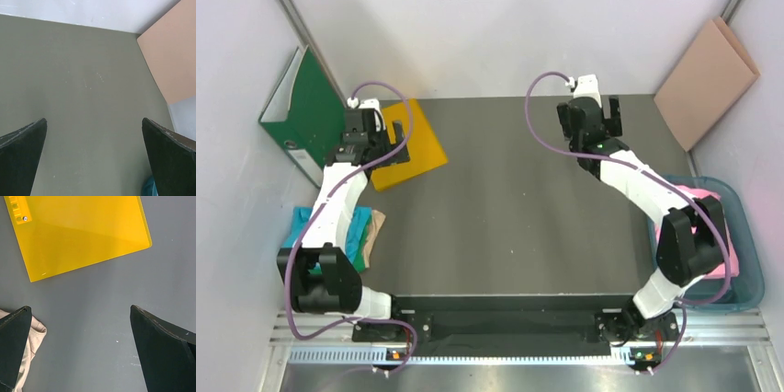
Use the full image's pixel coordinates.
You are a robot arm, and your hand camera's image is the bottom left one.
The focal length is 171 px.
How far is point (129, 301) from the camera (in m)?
0.334
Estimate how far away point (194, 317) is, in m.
0.338
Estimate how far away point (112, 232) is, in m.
0.322
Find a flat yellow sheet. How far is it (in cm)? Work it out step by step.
Position in the image: (76, 226)
Endpoints: (15, 232), (139, 196)
Size in the image = sqrt((139 - 15)^2 + (232 - 196)^2) = 129 px
True size: about 24.5 cm
Depth = focal length * true size / size in the image = 171 * 24.5 / 129 = 32.5 cm
